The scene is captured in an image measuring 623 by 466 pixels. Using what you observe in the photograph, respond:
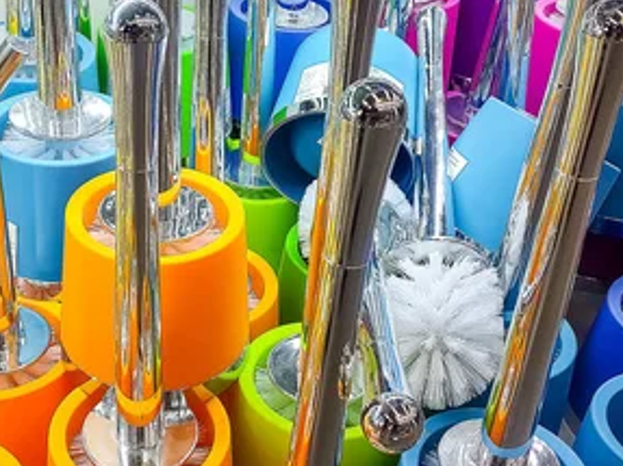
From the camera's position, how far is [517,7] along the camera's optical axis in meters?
0.49

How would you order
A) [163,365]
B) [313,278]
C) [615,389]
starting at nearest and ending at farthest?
[313,278]
[163,365]
[615,389]

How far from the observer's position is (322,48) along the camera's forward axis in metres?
0.44

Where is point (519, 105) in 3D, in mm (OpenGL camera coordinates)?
(100, 62, -505)

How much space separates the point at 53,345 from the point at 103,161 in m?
0.07

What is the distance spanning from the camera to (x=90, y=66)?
0.45 meters

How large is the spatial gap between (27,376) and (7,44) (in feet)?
0.39

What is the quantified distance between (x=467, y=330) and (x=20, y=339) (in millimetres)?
161

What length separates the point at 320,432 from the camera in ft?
0.92

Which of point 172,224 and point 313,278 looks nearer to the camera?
point 313,278

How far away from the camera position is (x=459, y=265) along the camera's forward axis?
1.26 ft

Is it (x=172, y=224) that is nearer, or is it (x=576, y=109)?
(x=576, y=109)

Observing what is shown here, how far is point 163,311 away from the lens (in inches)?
12.9

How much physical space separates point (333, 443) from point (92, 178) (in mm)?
145

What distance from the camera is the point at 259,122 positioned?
17.7 inches

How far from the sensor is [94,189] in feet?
1.13

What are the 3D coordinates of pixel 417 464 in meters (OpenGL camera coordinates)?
(0.04, -0.08, -0.35)

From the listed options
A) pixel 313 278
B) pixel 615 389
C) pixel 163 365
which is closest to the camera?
pixel 313 278

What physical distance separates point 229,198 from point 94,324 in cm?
7

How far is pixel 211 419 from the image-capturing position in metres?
0.35

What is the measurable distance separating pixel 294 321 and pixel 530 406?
0.41ft

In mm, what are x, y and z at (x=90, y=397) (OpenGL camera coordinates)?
(-77, -57, -352)
